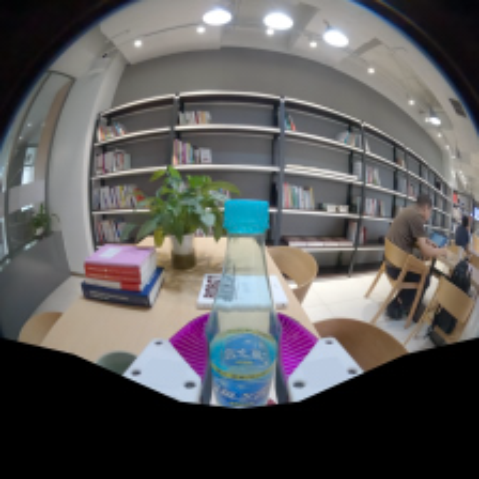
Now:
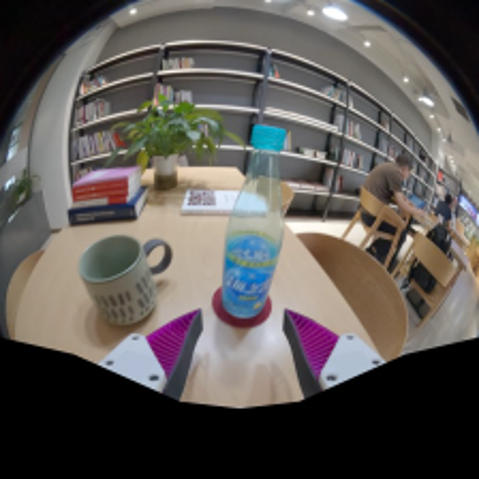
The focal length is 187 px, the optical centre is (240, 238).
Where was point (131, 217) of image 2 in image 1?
[145, 305]
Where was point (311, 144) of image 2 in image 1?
[332, 198]
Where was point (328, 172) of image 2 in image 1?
[351, 225]
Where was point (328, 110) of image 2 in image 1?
[346, 158]
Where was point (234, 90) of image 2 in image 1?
[252, 148]
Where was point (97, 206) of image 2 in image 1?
[110, 288]
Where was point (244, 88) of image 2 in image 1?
[263, 144]
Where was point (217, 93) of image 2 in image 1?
[236, 151]
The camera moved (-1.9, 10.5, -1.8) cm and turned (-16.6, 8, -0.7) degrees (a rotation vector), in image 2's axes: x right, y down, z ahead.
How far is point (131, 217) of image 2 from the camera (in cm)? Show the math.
Same point in image 1: (145, 305)
Lens distortion: too large to triangulate
Depth by eye ≈ 43.1 cm
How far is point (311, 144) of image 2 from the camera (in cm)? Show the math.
Same point in image 1: (332, 198)
Lens distortion: too large to triangulate
Depth by eye ≈ 203.7 cm
